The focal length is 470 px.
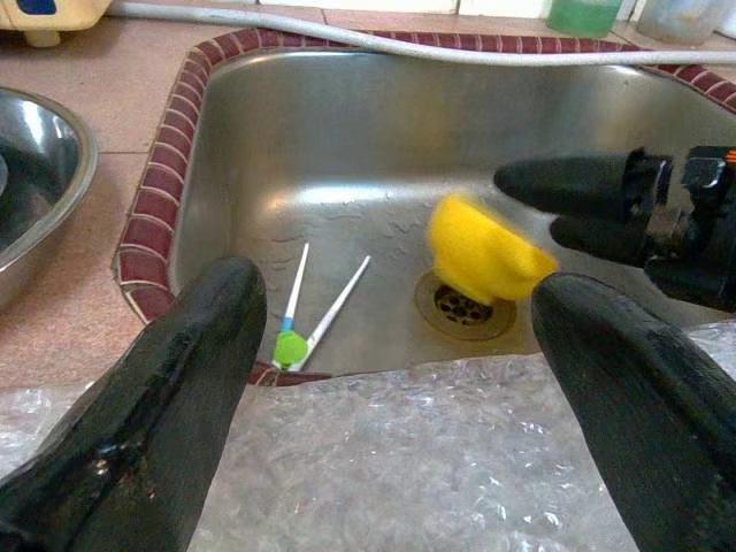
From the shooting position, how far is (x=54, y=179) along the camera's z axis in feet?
0.577

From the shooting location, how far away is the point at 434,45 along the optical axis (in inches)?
14.92

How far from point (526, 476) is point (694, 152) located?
158 millimetres

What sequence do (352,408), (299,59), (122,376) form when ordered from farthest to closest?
(299,59) > (352,408) > (122,376)

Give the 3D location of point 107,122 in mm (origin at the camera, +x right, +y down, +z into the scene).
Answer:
(-137, -78, 236)

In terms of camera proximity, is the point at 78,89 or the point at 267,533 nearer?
the point at 267,533

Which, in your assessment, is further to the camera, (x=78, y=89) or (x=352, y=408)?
(x=78, y=89)

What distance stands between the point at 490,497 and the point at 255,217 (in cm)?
32.3

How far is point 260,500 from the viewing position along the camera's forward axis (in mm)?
96

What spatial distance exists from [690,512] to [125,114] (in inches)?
10.93

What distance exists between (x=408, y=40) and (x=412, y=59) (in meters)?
0.015

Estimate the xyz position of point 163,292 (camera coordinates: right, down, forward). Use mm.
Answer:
(-73, 7, 161)

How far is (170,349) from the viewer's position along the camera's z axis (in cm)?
6.8

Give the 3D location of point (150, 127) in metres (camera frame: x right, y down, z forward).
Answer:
(-0.116, -0.076, 0.238)

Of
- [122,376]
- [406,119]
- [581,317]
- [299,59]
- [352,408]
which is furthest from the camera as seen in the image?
[406,119]

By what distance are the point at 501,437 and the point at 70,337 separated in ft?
0.418

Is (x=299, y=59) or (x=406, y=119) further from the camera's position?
(x=406, y=119)

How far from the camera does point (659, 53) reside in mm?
389

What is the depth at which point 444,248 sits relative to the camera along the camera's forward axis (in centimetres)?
31.6

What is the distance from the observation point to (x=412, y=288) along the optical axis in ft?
1.300

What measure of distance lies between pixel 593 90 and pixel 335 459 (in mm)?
429

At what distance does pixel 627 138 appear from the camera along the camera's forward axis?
16.93 inches

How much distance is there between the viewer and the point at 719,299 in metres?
0.179
